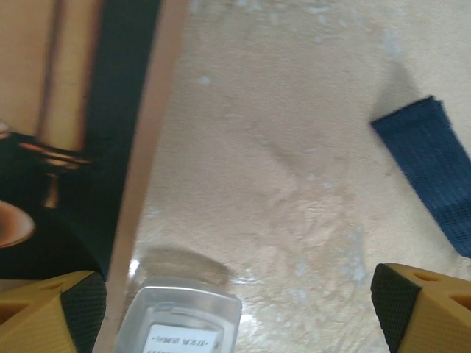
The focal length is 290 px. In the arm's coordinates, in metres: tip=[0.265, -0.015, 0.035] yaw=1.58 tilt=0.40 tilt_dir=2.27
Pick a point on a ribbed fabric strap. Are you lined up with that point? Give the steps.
Ribbed fabric strap: at (417, 135)
Spot straight below the gripper: (217, 246)
Offset right in the image ≈ 0.085 m
Offset up in the image ≈ 0.044 m
Image right, in the arm's axes = (cos(yaw), sin(yaw)) = (cos(1.58), sin(1.58)) = (-0.009, 1.000)
Image up, in the arm's axes = (-sin(yaw), cos(yaw)) = (-1.000, -0.009)
Move = offset right · image right + offset up · image up = 0.085 · (-0.009, 1.000) + 0.044 · (-1.000, -0.009) = (-0.045, 0.085) m
Target = tip + move = (0.265, -0.015) + (-0.045, 0.085) = (0.220, 0.070) m
Length of the move = √((-0.045)² + 0.085²) = 0.096 m
Lined up (within 0.02 m)? 0.096 ≥ 0.02, so no
